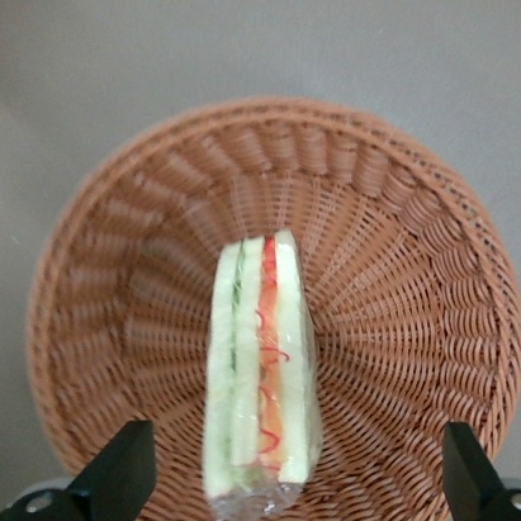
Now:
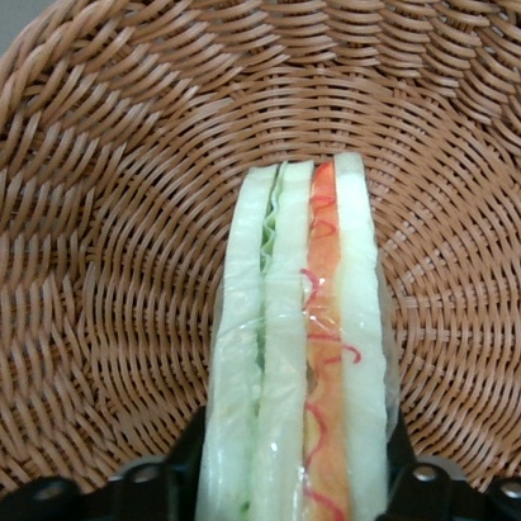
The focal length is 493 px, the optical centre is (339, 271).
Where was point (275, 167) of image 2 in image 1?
[240, 244]
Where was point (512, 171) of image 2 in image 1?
[396, 225]
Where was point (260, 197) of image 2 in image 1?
[231, 265]
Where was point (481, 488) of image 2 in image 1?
[402, 435]
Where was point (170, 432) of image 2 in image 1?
[192, 422]
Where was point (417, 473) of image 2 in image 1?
on the gripper
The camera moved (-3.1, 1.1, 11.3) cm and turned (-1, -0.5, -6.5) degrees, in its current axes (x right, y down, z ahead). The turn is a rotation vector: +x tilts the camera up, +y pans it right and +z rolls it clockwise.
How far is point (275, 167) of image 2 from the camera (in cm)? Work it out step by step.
Same point in image 1: (240, 244)
Lens distortion: small
With the camera's turn undone = (240, 244) rotated by (1, 0.5, 6.5) degrees = (249, 225)
Shift in y = 225 - 167 = 58 px
Pixels from centre = 225 - 271 = -46 px
Depth = (focal length · move down - pixels from centre · move ahead) / shift = (493 · 1.1 - (-46) · 11.3) / 58 = (542.3 - (-519.8)) / 58 = 1062.1 / 58 = 18.3 cm
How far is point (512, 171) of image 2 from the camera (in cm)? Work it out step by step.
Same point in image 1: (396, 225)
Lens distortion: small
With the camera's turn undone = (396, 225) rotated by (1, 0.5, 6.5) degrees = (406, 223)
Shift in x = 406 - 512 = -106 px
Pixels from centre = 406 - 339 = 67 px
Depth = (focal length · move right - pixels from centre · move ahead) / shift = (493 · (-3.1) - 67 · 11.3) / (-106) = (-1528.3 - 757.1) / (-106) = -2285.4 / (-106) = 21.6 cm
